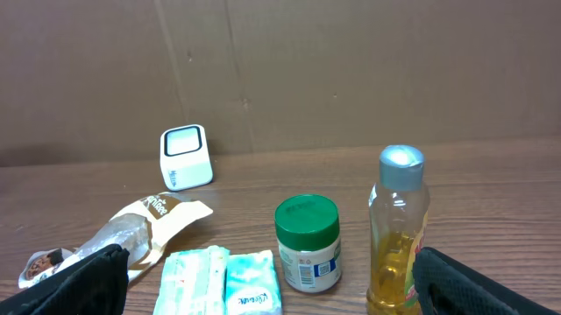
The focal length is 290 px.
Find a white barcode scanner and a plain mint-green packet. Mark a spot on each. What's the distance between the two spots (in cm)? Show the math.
White barcode scanner: pixel (186, 166), depth ≈ 52.0 cm
Plain mint-green packet: pixel (252, 283), depth ≈ 28.0 cm
Difference across the image ≈ 17.8 cm
Depth difference = 52.0 - 28.0 = 24.0 cm
Distance = √(difference across the image² + depth difference²) = √(17.8² + 24.0²) = 29.9 cm
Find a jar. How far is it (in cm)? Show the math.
Location: (307, 214)
Edges: (305, 194), (312, 292)
Apparent size = √((312 - 305)² + (292 - 194)²) = 98 px
Actual size ≈ 9.8 cm
Distance from the camera = focal length · actual size / apparent size = 290 · 9.8 / 98 = 29.0 cm
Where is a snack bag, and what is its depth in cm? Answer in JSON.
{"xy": [143, 227], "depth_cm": 36.7}
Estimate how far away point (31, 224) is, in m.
0.50
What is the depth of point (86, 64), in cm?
64.3
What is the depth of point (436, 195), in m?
0.42
